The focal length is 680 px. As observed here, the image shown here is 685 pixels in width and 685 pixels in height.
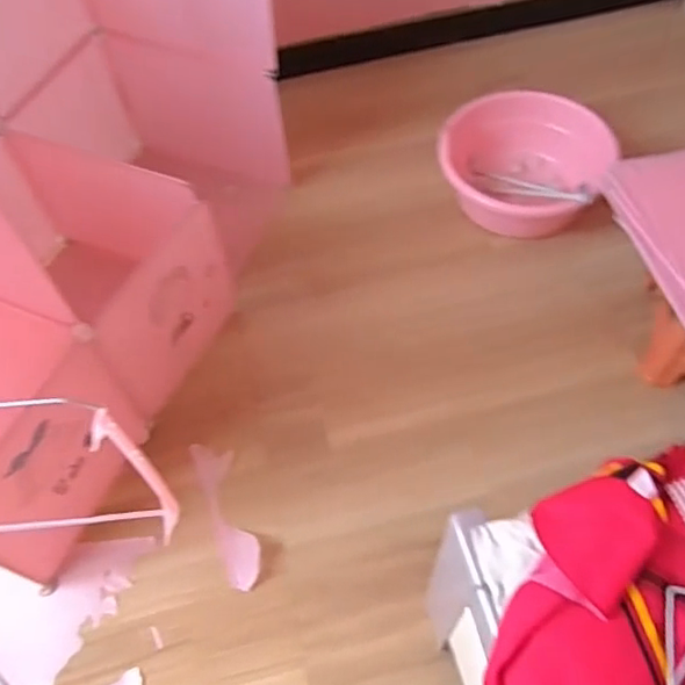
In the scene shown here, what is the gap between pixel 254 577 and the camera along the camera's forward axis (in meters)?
1.25

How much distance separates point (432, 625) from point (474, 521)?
46.2 cm

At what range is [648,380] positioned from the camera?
1471mm

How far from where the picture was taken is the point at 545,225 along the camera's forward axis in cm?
161.1

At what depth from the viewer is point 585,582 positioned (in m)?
0.72

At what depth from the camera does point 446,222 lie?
176.9 cm

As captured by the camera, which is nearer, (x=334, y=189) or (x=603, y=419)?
(x=603, y=419)

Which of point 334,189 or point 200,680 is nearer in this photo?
point 200,680

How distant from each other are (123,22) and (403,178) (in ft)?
2.61

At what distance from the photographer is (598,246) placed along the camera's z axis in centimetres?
154.2

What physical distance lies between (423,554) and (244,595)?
1.115 feet

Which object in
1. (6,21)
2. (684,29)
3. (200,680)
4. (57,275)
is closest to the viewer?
(200,680)

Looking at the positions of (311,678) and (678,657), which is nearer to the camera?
(678,657)

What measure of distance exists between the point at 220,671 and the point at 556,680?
693mm

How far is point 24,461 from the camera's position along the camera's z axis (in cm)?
109.3

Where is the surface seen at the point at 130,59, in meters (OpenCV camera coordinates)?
(-0.525, -0.700, 1.673)

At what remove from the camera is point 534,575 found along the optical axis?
2.450 feet

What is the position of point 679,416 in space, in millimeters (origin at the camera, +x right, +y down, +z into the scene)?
(715, 156, 1432)

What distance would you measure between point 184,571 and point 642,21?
6.906 feet

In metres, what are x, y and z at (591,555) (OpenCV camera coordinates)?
(0.271, 0.232, 0.736)

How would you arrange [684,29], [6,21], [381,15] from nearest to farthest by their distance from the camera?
[6,21], [684,29], [381,15]

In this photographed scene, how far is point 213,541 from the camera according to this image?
4.244ft

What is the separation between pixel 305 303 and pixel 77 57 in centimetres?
79.1
